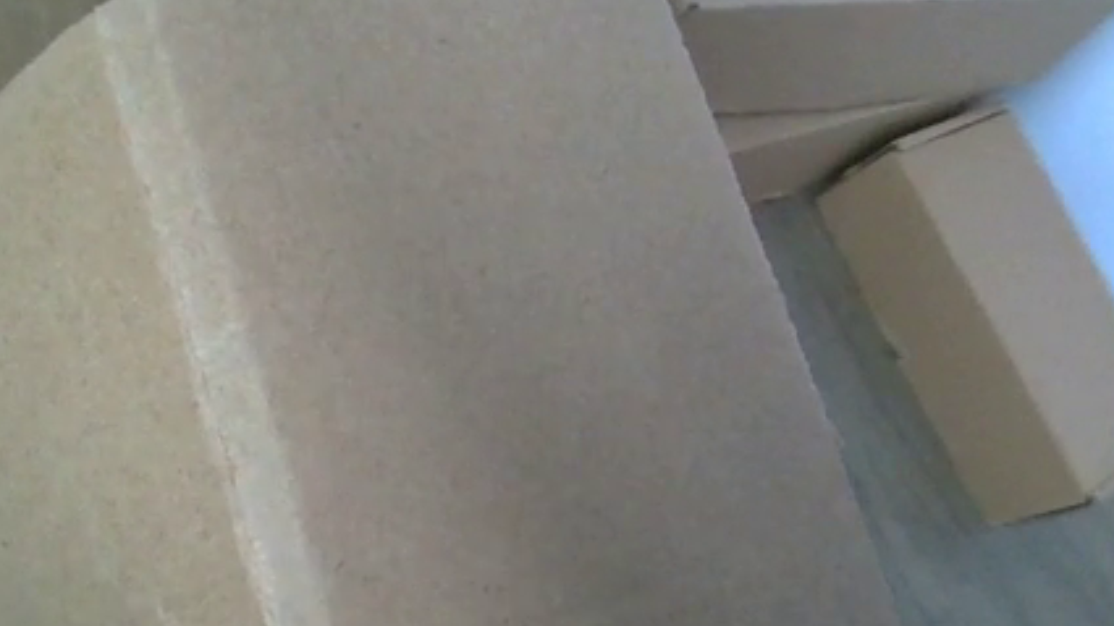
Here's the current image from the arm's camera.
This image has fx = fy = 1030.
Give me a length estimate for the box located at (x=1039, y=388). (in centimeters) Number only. 18.0
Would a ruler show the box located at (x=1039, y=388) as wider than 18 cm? No.
